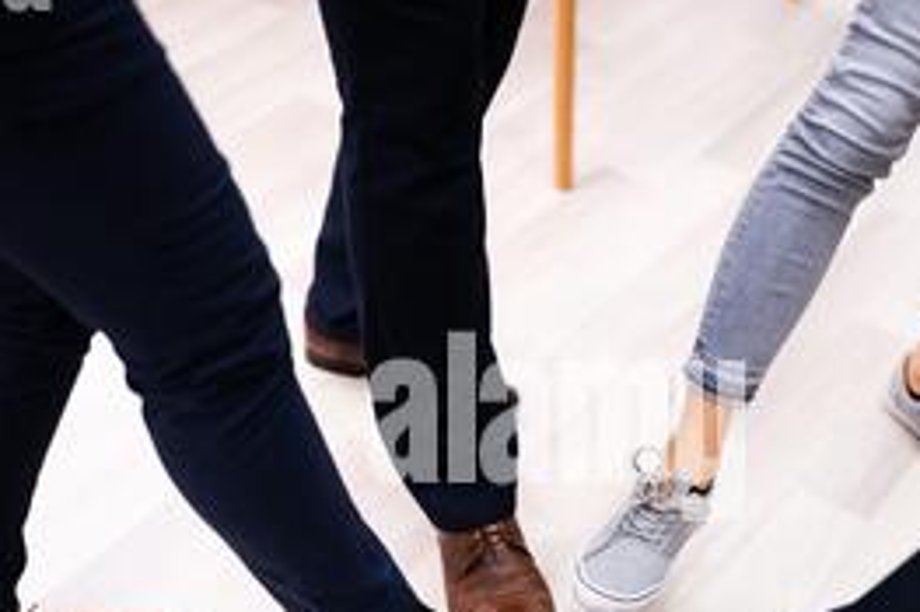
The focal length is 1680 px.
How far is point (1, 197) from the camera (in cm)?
111.3
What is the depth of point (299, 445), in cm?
131.9
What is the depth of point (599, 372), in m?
2.079
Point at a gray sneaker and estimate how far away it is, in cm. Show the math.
Position in the image: (638, 543)
Edges: (592, 610), (683, 473)
Size in pixels = √((683 - 592)² + (610 - 473)²) = 164 px
Real size ≈ 17.2 cm
Depth = focal length × real size / size in pixels = 1680 × 17.2 / 164 = 176.2 cm
